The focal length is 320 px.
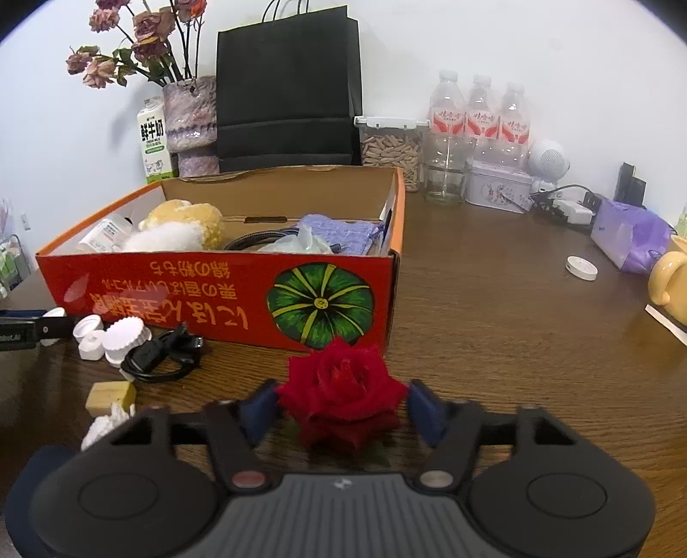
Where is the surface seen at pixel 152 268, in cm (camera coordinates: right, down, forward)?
(-12.1, -2.6, 17.5)

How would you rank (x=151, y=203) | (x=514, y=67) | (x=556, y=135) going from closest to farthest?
1. (x=151, y=203)
2. (x=514, y=67)
3. (x=556, y=135)

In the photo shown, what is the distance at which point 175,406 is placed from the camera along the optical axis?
0.163 meters

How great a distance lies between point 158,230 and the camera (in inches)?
9.18

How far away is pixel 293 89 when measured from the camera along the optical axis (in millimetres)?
431

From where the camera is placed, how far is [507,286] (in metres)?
0.262

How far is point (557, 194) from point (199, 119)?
69.6cm

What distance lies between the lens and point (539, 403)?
0.522 ft

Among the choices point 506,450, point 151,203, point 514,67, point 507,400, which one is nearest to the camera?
point 506,450

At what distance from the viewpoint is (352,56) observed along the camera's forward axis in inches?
15.81

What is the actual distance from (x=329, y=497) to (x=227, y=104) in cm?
61.3

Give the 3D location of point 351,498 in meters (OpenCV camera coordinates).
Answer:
(0.001, 0.034, 0.051)

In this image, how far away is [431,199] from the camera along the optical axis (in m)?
0.462

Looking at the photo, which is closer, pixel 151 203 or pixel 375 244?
pixel 375 244

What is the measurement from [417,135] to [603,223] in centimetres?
31.8

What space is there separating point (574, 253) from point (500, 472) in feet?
1.294

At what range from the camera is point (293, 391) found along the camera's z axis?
124 millimetres

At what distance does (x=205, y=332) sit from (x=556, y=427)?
20.4cm

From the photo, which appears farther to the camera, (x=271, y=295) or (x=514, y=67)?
(x=514, y=67)

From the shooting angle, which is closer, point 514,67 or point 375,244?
point 375,244

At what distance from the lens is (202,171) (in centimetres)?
55.6

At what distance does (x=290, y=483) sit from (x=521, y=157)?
60.6cm

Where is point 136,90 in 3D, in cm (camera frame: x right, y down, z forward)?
(-54.4, -57.4, 55.1)
